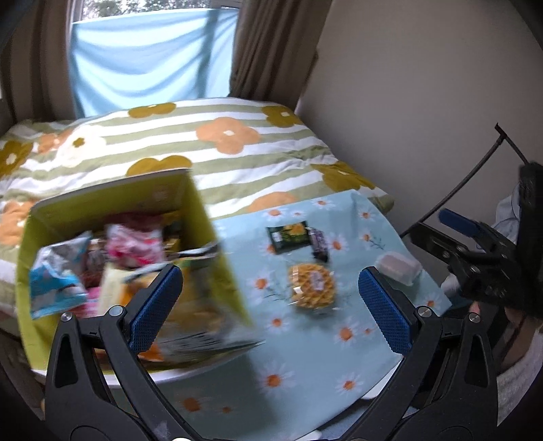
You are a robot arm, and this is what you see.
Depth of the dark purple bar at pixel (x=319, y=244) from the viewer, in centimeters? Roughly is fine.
Approximately 41 centimeters.
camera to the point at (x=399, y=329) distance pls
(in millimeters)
Approximately 62 millimeters.
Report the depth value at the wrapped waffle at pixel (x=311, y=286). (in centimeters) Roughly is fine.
Approximately 34 centimeters.
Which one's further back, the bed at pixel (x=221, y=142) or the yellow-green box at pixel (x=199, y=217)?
The bed.
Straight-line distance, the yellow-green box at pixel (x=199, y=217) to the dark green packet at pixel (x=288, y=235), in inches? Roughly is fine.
Approximately 8 inches.
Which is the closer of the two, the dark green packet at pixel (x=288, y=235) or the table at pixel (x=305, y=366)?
The table.
